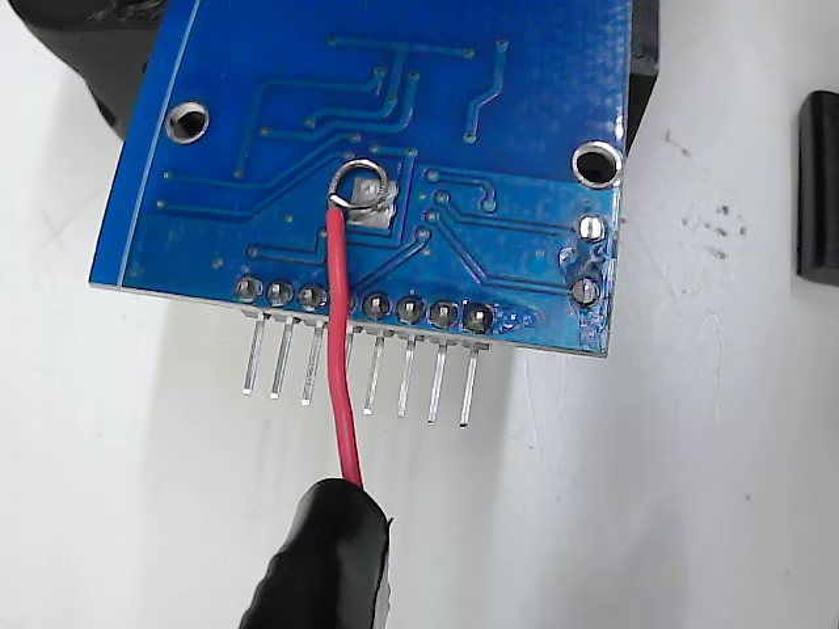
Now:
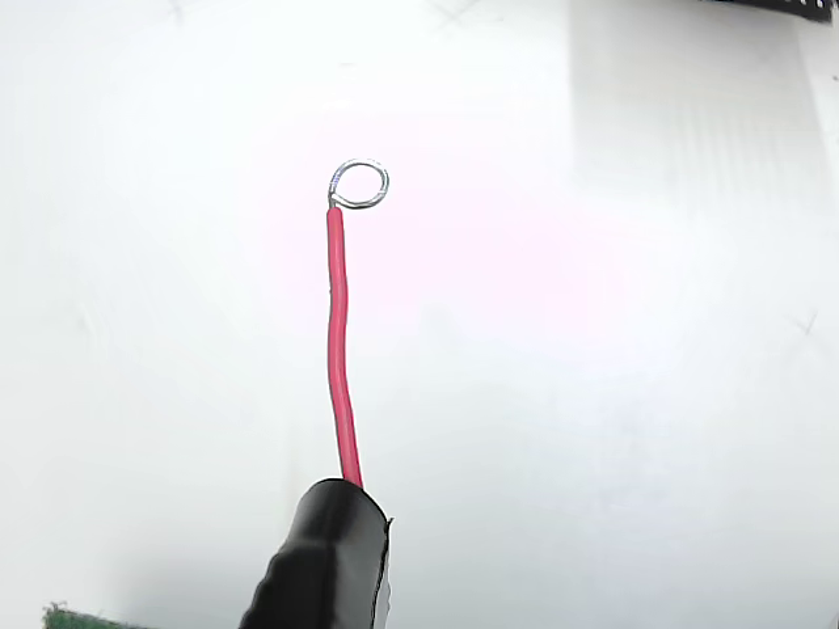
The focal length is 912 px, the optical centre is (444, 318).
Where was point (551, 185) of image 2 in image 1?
[116, 504]
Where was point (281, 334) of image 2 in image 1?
out of view
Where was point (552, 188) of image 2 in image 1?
[116, 508]
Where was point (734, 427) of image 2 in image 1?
out of view
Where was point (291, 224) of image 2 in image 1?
out of view
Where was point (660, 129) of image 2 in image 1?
[256, 427]
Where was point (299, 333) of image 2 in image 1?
out of view
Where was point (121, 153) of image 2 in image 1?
out of view
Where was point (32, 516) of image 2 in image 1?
out of view
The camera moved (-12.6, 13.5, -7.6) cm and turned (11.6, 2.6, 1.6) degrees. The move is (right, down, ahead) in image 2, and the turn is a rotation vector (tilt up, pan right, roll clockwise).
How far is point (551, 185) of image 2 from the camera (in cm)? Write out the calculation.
In image 1: (116, 504)
Lens distortion: too large to triangulate
Depth ~ 27.6 cm
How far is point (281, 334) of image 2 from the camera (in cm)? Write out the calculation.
In image 1: out of view, so can't triangulate
Depth ~ 25.5 cm
